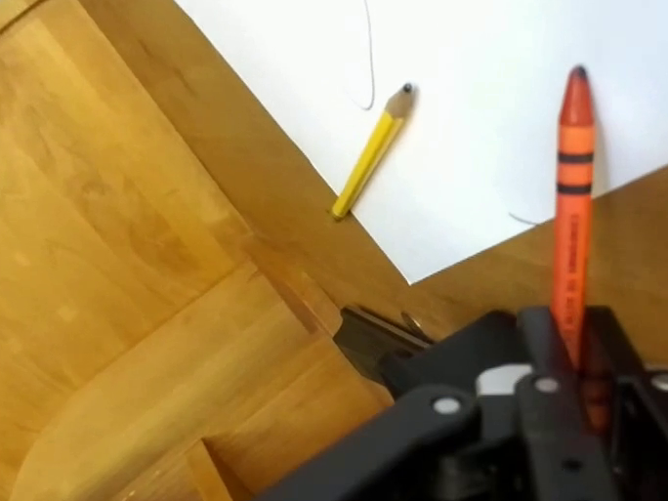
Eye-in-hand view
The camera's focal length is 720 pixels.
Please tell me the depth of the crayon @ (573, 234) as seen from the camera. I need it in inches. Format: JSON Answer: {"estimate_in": 5.7}
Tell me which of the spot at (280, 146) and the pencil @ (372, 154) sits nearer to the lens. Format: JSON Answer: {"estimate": "pencil @ (372, 154)"}
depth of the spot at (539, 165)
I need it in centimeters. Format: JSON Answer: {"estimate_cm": 17.9}
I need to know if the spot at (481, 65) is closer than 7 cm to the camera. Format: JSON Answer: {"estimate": false}
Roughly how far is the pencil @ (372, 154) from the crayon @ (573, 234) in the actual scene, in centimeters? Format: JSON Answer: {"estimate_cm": 12.6}
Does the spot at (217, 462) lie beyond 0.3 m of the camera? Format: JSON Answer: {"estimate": true}
